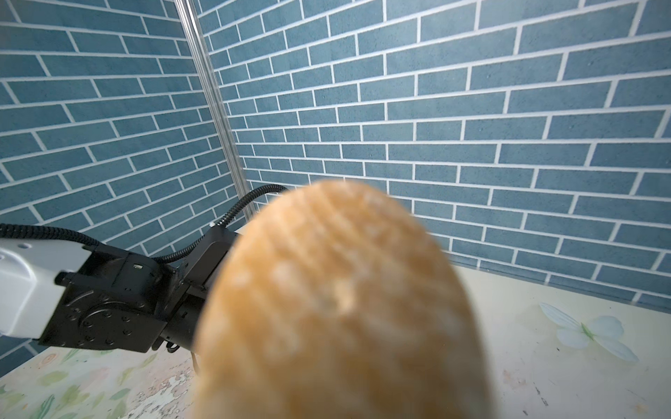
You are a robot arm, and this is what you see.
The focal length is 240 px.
[INFO] more remote of the spot at [194, 86] and the spot at [162, 373]: spot at [194, 86]
[INFO] the spot at [598, 285] distance from the spot at [194, 86] (meters): 1.090
[INFO] distance between the spot at [447, 116] and the spot at [141, 135] (meters): 0.752
